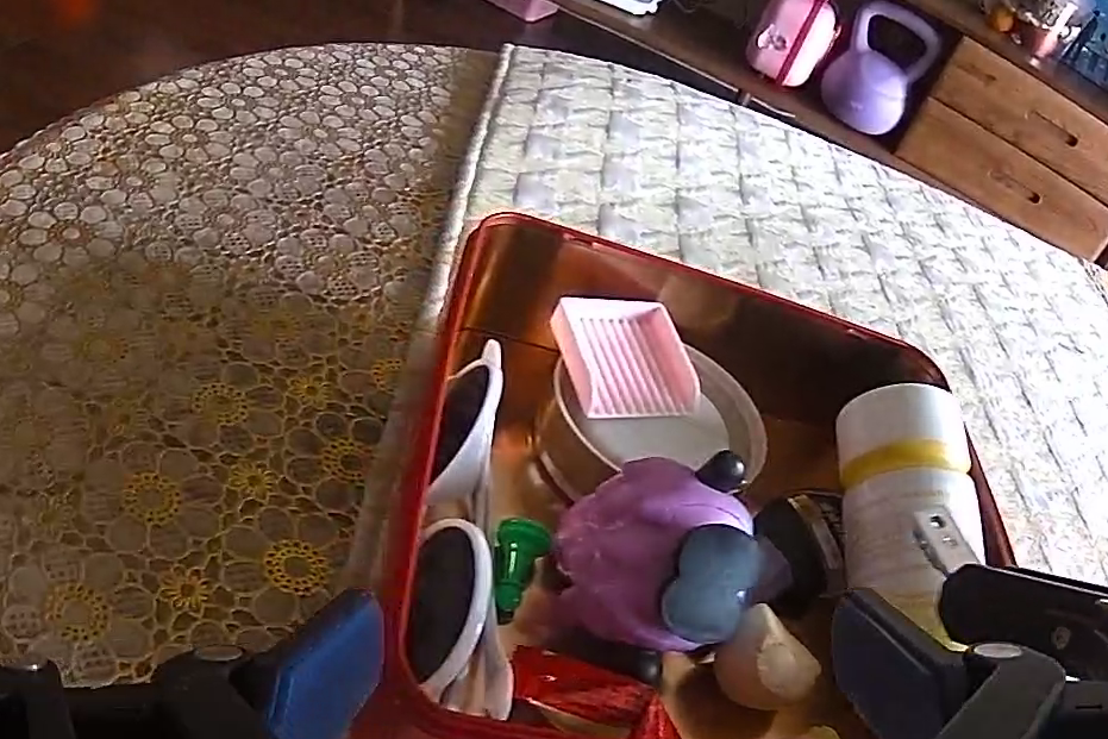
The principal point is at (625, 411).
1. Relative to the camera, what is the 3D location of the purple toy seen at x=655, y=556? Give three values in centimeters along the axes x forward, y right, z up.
(22.0, 1.2, -4.1)
